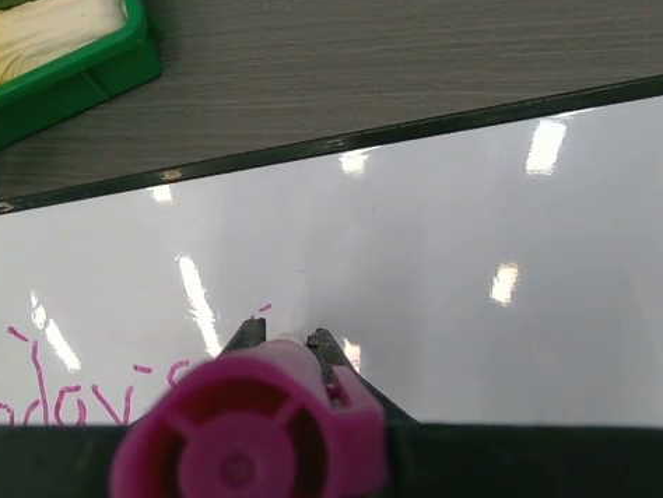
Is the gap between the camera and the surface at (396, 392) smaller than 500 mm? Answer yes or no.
yes

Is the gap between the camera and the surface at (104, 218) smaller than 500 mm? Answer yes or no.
yes

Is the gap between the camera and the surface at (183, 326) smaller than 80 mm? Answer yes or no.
no

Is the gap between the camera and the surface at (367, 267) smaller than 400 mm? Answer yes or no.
yes

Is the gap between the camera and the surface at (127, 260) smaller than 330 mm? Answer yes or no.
yes

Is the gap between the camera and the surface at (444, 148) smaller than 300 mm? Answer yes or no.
yes

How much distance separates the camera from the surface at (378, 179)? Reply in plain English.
179 mm or so.

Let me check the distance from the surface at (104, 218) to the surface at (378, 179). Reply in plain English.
Straight line: 101 mm.

